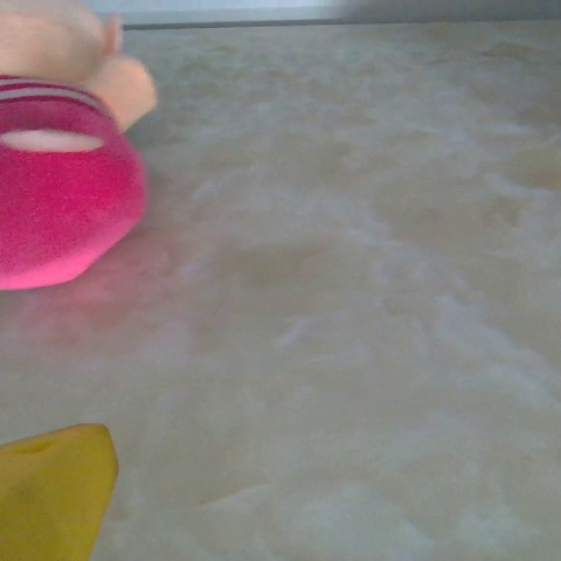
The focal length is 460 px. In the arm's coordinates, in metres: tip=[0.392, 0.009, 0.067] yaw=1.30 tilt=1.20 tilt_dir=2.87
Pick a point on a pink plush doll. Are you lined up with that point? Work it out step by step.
Pink plush doll: pixel (41, 210)
Where the gripper would land if lowered vertically: (345, 526)
Gap right in the picture: about -0.113 m
Gap up in the picture: about 0.091 m
Picture right, in the arm's axes = (cos(yaw), sin(yaw)) = (cos(1.30), sin(1.30)) = (0.267, 0.964)
Picture up, in the arm's axes = (-sin(yaw), cos(yaw)) = (-0.964, 0.267)
Move = gap right * picture right + gap up * picture up = -0.113 * (0.267, 0.964) + 0.091 * (-0.964, 0.267) = (-0.118, -0.085) m
Goal = tip + move = (0.392, 0.009) + (-0.118, -0.085) = (0.274, -0.076) m
Length of the move = sqrt((-0.118)^2 + (-0.085)^2) = 0.145 m
Lined up (within 0.02 m)? 0.145 >= 0.02, so no
